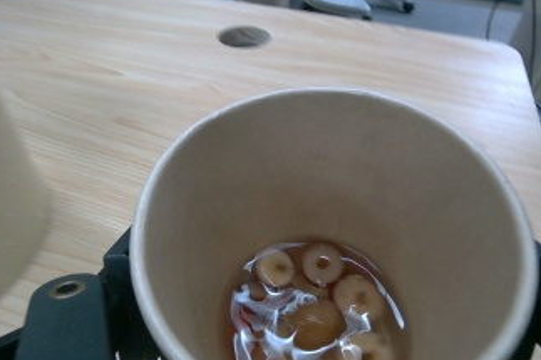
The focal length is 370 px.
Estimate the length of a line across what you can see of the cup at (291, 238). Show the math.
Physical size ≈ 7.4 cm
Opposite edges: (133, 238), (531, 238)
Size in the image = 531 − 133 = 398 px
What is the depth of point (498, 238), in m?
0.073
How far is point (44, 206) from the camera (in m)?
0.183
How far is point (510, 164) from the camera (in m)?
0.226
